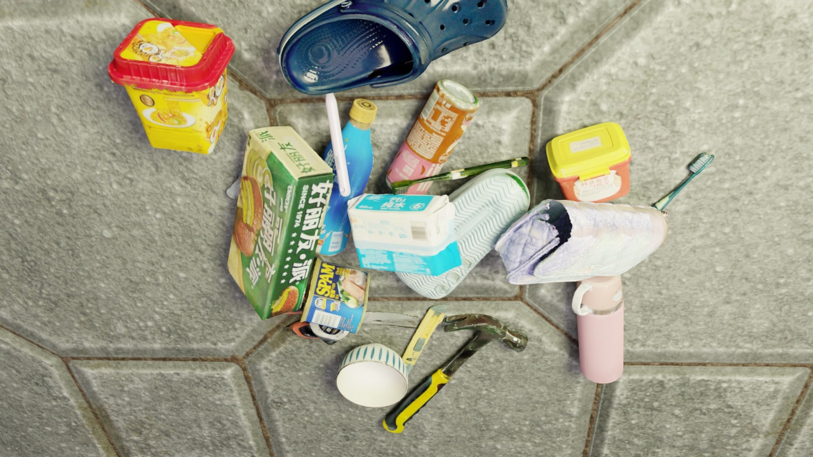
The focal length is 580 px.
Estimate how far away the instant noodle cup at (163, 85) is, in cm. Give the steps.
Endpoints: (171, 19), (171, 149)
Actual size ~ 15.1 cm
Apparent size = 149 - 19 = 130 px
Distance = focal length * actual size / apparent size = 580 * 15.1 / 130 = 67.4 cm
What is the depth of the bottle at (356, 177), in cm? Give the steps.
Endpoints: (353, 101), (344, 248)
Actual size ~ 19.0 cm
Apparent size = sqrt((353 - 344)**2 + (248 - 101)**2) = 147 px
Distance = focal length * actual size / apparent size = 580 * 19.0 / 147 = 75.0 cm
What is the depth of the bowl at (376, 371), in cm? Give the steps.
Endpoints: (336, 377), (408, 377)
Actual size ~ 11.8 cm
Apparent size = 408 - 336 = 72 px
Distance = focal length * actual size / apparent size = 580 * 11.8 / 72 = 95.1 cm
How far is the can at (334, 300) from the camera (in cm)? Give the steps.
Endpoints: (344, 266), (329, 327)
Actual size ~ 9.0 cm
Apparent size = sqrt((344 - 329)**2 + (327 - 266)**2) = 63 px
Distance = focal length * actual size / apparent size = 580 * 9.0 / 63 = 82.9 cm
